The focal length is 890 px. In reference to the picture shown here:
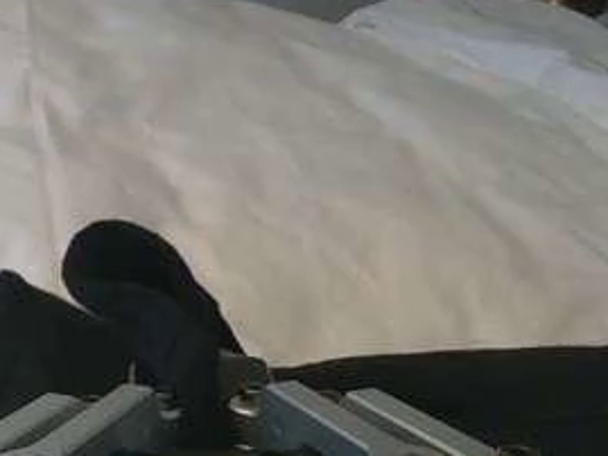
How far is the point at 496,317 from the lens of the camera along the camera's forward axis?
2.027 feet

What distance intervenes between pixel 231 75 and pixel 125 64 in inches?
5.07

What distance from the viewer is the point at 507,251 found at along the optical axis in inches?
27.79

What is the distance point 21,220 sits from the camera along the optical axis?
487mm

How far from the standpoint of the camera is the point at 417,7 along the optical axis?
5.539ft

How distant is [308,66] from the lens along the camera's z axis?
1146 mm

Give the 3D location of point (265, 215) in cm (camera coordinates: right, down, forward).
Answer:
(-2.8, -0.9, 63.6)

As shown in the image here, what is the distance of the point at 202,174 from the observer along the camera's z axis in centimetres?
67.0

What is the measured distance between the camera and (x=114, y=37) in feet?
3.32

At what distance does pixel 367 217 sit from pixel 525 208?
0.19 meters

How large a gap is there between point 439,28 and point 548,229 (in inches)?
33.82

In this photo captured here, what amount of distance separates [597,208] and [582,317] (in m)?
0.23

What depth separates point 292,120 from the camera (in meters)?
0.88

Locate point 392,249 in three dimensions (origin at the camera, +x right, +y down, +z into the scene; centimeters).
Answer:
(5.9, 1.4, 65.0)

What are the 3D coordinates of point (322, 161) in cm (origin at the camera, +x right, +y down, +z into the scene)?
(1.4, -5.8, 77.7)

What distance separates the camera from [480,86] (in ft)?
4.34
